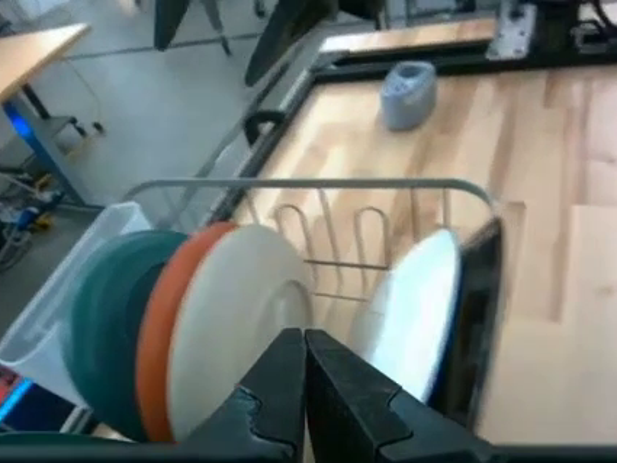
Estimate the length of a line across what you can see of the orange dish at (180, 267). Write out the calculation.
Actual size ~ 13.8 cm
Edge pixels: (143, 428), (201, 231)
Size in pixels = sqrt((201 - 143)**2 + (428 - 231)**2) = 205 px
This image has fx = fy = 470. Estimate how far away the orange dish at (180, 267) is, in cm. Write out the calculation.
Distance from the camera = focal length * actual size / size in pixels = 470 * 13.8 / 205 = 31.6 cm
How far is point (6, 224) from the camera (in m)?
2.472
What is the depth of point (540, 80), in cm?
64.3
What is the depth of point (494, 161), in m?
0.570
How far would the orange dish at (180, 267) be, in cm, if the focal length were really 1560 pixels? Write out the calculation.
Distance from the camera = focal length * actual size / size in pixels = 1560 * 13.8 / 205 = 105.0 cm
